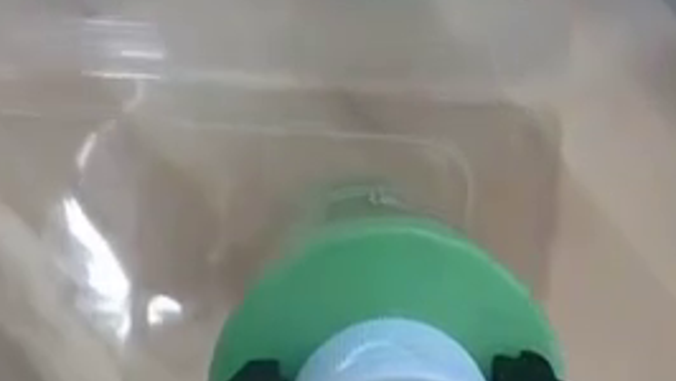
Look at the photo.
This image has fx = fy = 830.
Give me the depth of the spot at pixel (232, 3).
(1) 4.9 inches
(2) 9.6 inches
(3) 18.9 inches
2

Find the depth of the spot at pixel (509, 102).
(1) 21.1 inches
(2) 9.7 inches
2

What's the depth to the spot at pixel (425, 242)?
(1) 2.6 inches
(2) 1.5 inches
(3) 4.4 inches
3

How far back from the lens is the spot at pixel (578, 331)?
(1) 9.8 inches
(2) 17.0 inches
1

